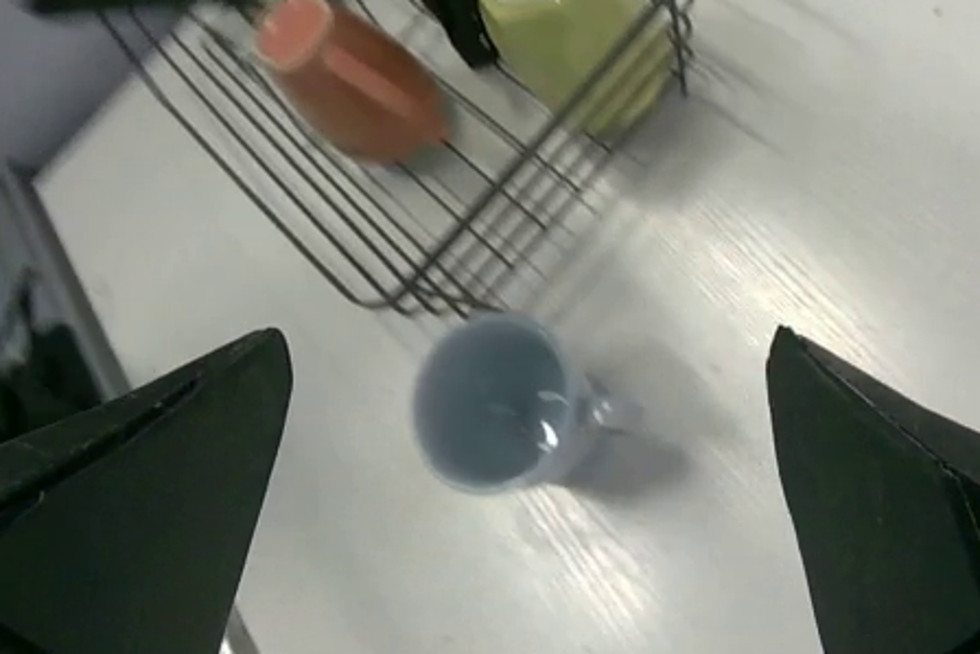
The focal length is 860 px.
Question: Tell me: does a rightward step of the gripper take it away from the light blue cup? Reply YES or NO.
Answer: YES

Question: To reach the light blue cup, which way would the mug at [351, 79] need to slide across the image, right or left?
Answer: right

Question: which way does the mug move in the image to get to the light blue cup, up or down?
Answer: down

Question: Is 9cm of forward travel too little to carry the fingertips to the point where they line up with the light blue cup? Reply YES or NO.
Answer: YES

